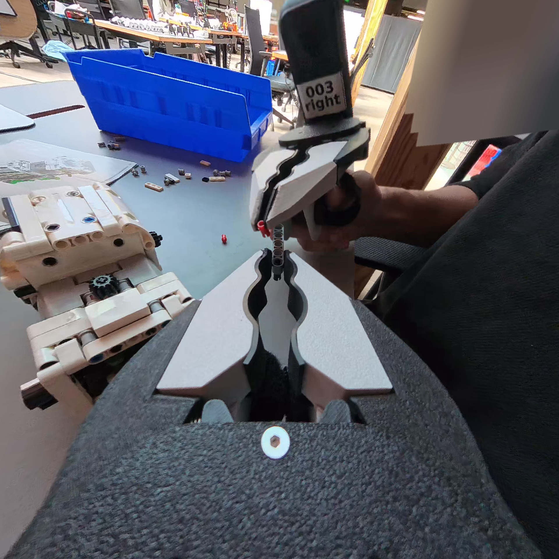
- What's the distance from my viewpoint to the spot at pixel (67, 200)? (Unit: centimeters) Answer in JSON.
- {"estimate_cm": 14.2}
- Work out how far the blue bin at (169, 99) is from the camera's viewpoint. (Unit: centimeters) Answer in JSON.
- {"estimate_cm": 36.6}
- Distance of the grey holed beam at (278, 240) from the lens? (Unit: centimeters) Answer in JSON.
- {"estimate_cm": 14.6}
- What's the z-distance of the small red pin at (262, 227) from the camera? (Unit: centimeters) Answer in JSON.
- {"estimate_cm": 13.1}
